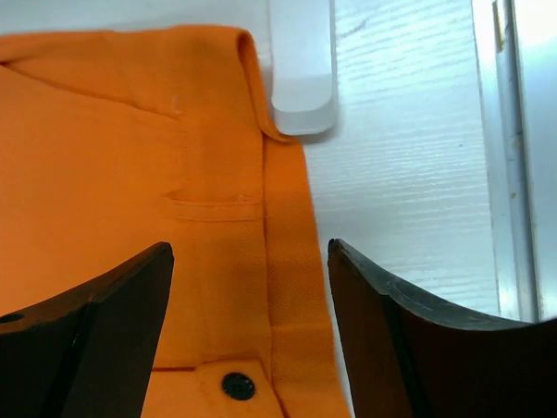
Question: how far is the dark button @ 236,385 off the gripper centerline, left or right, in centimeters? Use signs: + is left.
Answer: +1.0

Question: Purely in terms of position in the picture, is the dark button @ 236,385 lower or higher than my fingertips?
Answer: lower

